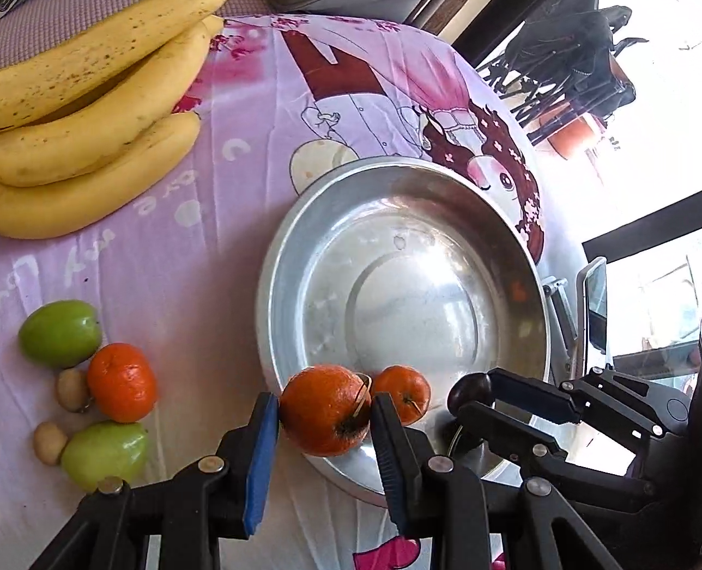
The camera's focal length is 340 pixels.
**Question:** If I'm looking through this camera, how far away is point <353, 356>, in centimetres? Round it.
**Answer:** ~22 cm

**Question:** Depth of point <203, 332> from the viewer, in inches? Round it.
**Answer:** ~8 in

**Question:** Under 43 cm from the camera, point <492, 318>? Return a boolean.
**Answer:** True

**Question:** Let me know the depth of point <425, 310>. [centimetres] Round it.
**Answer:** ~25 cm

